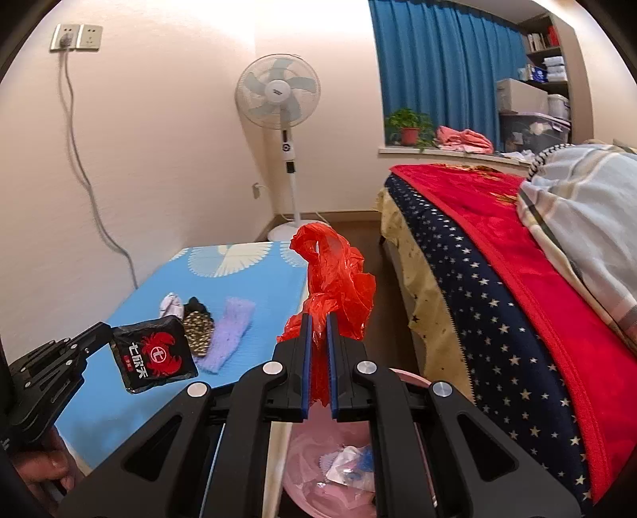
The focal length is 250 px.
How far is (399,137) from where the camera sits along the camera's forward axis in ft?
5.157

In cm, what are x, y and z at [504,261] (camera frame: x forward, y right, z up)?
(26.0, 25.0, 0.1)

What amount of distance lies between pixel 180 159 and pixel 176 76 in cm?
32.2

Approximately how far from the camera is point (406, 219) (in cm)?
64.8

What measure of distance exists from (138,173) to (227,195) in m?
0.545

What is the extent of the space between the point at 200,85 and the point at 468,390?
120.0cm

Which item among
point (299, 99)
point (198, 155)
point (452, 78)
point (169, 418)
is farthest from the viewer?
point (452, 78)

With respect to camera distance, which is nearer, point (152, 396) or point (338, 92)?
point (152, 396)

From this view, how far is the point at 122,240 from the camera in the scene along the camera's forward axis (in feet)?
1.538

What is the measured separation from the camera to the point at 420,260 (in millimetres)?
505

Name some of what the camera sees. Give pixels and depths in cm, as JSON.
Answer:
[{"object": "crumpled red plastic bag", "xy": [335, 275], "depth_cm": 13.5}, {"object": "pink bin", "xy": [319, 470], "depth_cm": 36.1}]

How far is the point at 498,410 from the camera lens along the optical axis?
0.173 metres

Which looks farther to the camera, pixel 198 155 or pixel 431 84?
pixel 431 84

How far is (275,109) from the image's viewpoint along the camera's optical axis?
3.595 ft

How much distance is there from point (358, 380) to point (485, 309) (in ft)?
0.845

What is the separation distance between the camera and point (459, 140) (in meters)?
1.358

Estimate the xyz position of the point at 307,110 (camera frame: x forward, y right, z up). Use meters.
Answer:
(1.117, -0.054, 0.799)

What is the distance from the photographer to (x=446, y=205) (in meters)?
0.478
